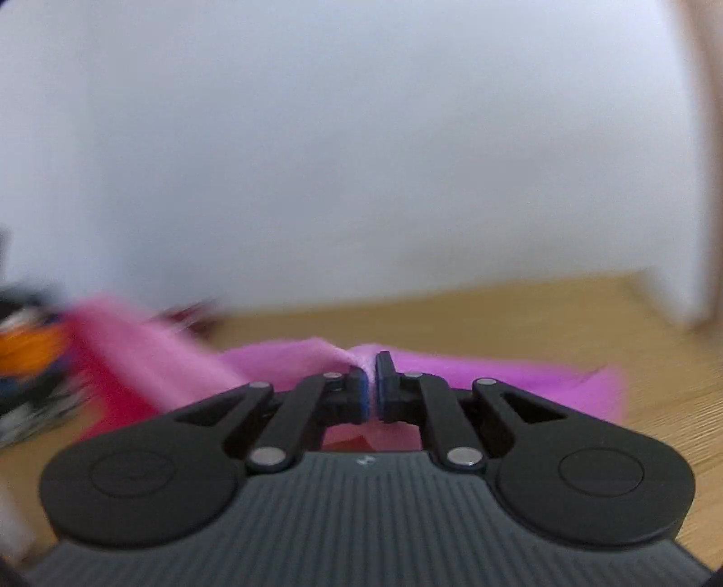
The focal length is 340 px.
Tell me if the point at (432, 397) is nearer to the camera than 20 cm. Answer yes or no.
yes

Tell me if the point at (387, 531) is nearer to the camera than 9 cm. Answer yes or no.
yes

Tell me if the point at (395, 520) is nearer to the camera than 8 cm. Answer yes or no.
yes

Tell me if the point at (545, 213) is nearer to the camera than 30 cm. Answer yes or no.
no

